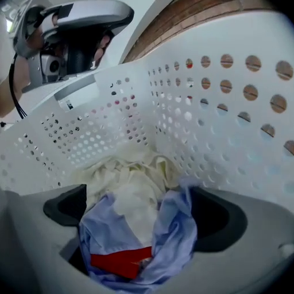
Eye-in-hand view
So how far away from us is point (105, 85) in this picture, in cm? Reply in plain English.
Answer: Point (105, 85) has a depth from the camera of 12.2 cm.
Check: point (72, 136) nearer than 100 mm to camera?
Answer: No.
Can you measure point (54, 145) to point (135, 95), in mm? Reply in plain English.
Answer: The segment joining point (54, 145) and point (135, 95) has a length of 205 mm.
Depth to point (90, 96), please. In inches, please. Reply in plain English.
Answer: In this image, the depth of point (90, 96) is roughly 4.8 in.
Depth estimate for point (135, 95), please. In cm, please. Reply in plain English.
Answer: Point (135, 95) appears at a camera distance of 14.8 cm.
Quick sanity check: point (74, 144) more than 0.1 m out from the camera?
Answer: Yes.
